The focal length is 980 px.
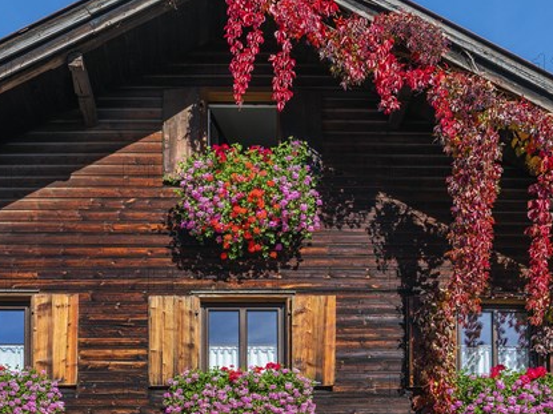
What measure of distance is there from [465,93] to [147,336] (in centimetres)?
482

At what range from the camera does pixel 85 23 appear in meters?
11.3

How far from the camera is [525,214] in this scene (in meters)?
12.7

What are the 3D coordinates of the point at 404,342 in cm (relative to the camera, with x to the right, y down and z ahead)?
(159, 169, 1226)

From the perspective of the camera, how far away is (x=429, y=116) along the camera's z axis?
12820mm

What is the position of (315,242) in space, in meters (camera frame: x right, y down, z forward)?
(0.49, 0.46, 12.41)

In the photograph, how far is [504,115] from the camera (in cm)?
1133

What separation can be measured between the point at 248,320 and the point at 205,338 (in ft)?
1.91

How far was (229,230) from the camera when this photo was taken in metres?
11.9

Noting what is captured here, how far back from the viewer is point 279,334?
1225cm

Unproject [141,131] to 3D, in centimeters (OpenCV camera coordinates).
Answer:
(-174, -98, 1261)

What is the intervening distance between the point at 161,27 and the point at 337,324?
432cm

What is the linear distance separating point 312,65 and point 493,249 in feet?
11.0

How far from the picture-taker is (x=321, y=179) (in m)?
12.6

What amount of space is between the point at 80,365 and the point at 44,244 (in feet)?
5.20

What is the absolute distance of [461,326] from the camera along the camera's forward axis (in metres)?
12.4

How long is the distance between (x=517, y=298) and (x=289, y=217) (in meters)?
3.08

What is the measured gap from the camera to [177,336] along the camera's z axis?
1199 centimetres
